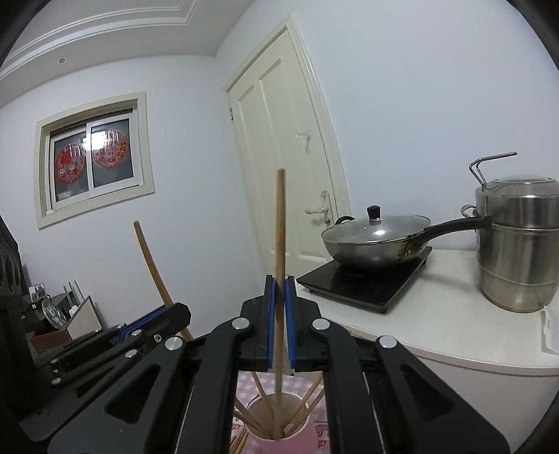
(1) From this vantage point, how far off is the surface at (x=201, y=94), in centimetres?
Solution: ~148.3 centimetres.
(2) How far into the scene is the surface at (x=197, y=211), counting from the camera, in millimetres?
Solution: ~1513 millimetres.
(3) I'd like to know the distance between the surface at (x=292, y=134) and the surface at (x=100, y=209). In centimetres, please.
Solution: ~135.7 centimetres.
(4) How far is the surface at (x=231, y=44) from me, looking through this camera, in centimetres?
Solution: ~128.7 centimetres.
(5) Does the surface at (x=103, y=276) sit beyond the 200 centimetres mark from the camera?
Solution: No.
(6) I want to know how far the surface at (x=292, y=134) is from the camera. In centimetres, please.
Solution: ~107.1 centimetres.
